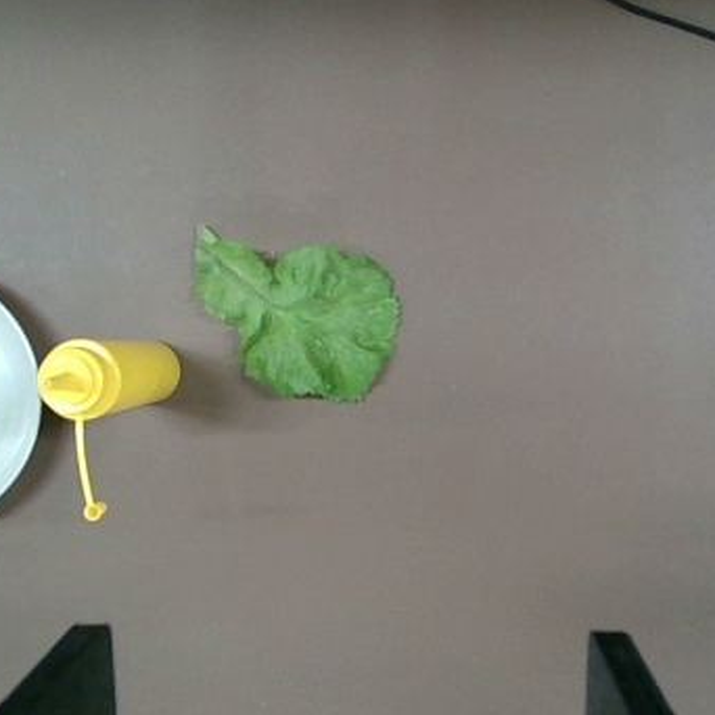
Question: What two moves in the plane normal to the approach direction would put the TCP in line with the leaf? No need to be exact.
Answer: 6 cm left / 4 cm up

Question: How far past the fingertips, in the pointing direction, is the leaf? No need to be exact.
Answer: About 44 cm

